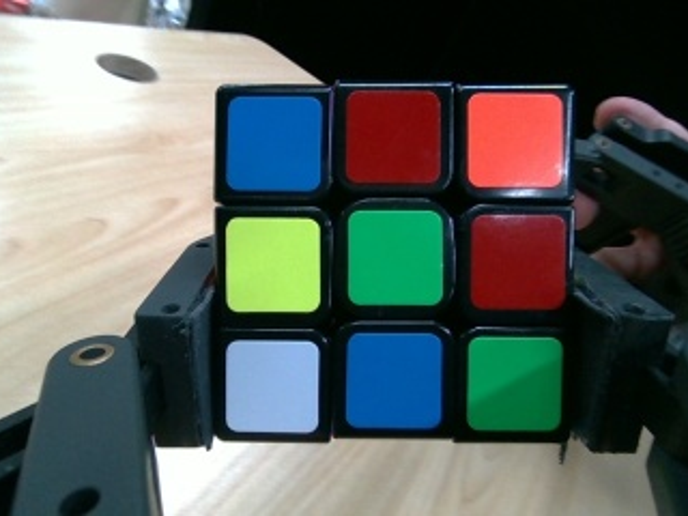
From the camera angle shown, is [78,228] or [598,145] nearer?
[598,145]

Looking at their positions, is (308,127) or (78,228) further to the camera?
(78,228)

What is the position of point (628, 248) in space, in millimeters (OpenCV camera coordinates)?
(122, -4, 203)

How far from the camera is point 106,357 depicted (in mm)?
69

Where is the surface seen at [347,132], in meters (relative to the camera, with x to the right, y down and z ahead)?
(0.000, -0.021, 0.079)

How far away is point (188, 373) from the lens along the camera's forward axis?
0.07m

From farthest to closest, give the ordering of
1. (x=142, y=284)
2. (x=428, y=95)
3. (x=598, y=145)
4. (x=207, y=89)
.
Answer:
(x=207, y=89) > (x=142, y=284) > (x=598, y=145) > (x=428, y=95)

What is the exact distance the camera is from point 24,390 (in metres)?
0.16

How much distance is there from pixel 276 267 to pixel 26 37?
39.7 centimetres

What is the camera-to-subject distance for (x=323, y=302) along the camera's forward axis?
81mm

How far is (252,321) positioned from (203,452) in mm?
118

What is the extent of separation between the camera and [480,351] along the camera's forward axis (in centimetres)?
7.9

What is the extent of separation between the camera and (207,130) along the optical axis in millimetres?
362

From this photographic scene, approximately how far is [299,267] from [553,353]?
4.5 centimetres

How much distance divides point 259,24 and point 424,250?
4.640 ft

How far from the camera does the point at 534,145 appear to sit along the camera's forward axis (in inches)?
3.14

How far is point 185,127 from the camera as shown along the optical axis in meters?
0.35

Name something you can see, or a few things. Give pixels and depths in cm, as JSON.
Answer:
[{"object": "cube", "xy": [394, 263], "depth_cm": 8.0}]
